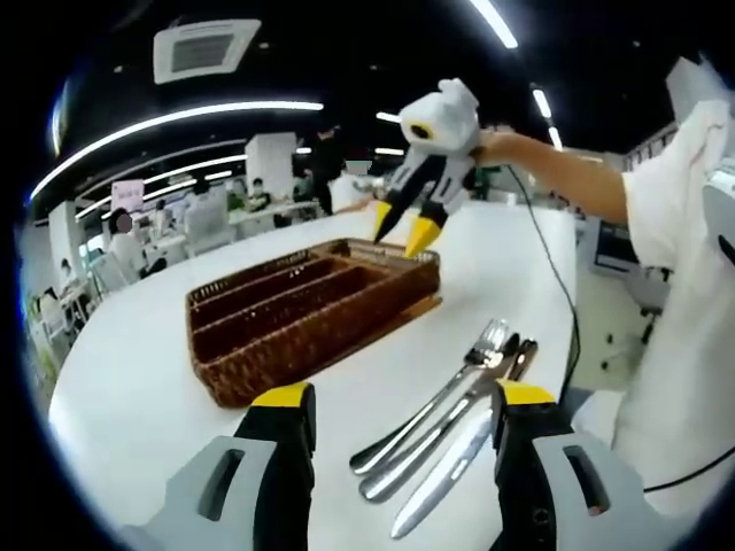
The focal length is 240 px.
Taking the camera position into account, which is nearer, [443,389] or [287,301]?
[443,389]

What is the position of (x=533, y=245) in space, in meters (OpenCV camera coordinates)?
(0.381, -0.103, 0.574)

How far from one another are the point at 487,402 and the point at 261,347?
7.63 inches

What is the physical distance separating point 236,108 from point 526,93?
4.736 meters

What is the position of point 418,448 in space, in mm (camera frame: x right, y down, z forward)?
(18, 115, 140)

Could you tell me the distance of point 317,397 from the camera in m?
0.189

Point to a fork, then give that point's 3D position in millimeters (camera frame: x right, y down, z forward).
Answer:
[454, 378], at (55, 85, 202)

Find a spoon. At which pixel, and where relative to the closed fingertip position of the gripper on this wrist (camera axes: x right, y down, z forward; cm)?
[411,457], offset (1.6, 6.7, 1.0)

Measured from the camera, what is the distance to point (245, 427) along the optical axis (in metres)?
0.063

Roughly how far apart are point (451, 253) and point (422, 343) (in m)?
0.329

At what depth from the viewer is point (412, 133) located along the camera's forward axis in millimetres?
228

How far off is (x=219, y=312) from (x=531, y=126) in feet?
17.198

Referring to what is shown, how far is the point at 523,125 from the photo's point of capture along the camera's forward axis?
3429 mm

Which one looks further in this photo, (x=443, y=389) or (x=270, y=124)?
(x=270, y=124)

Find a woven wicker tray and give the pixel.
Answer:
(310,316)

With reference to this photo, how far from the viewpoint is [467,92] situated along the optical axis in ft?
0.602

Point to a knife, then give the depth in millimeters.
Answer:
(442, 483), 112 millimeters

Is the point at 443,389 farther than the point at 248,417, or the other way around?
the point at 443,389

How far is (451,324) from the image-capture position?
0.283 m

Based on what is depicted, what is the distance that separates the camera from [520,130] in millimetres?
3494

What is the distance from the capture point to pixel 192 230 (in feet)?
5.048

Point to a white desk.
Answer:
(149, 378)
